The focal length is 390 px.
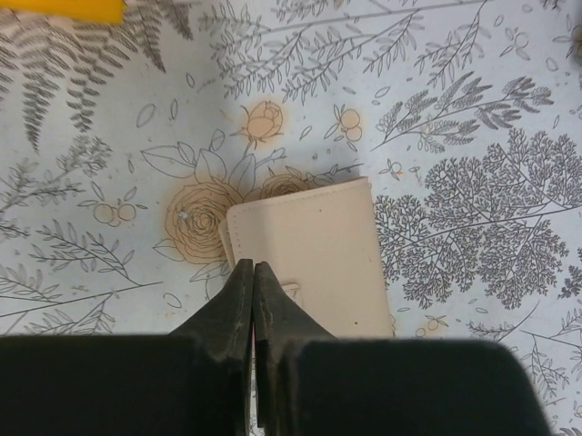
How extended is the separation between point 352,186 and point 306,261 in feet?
0.142

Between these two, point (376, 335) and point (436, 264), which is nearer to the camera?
point (376, 335)

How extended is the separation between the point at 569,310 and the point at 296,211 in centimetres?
20.1

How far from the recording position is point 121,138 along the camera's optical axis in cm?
17.3

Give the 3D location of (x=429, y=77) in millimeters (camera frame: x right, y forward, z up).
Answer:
(71, 211, 73)

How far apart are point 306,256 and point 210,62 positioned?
0.334ft

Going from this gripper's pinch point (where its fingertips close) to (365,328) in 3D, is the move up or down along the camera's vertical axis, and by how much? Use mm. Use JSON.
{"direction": "down", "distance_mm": 37}

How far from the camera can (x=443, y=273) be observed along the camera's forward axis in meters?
0.234

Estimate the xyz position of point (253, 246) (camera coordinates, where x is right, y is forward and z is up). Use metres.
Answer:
(-0.018, 0.185, -0.013)

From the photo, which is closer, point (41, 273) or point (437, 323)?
point (41, 273)

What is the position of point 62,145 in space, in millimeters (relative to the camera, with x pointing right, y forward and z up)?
(-102, 167, 32)

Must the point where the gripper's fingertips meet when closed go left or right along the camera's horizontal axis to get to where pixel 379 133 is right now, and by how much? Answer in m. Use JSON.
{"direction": "right", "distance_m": 0.059}

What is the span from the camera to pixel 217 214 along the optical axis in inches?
7.54

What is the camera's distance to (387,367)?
33 mm

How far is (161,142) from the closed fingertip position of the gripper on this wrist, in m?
0.078

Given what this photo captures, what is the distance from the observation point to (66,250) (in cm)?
17.4

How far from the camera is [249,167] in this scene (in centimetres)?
19.2

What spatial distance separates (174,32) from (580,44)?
221mm

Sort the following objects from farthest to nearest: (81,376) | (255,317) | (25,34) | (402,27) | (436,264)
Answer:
(436,264), (402,27), (25,34), (255,317), (81,376)

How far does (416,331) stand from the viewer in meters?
0.235

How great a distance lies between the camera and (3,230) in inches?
6.50

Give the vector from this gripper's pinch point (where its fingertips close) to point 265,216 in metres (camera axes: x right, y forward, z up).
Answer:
(0.002, 0.036, 0.021)

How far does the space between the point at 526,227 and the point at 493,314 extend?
0.056 metres

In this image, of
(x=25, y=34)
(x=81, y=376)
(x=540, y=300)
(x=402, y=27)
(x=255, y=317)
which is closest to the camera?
(x=81, y=376)

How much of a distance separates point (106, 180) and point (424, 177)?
0.163m

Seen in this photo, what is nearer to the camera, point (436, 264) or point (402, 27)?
point (402, 27)

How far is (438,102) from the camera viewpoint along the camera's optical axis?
0.704ft
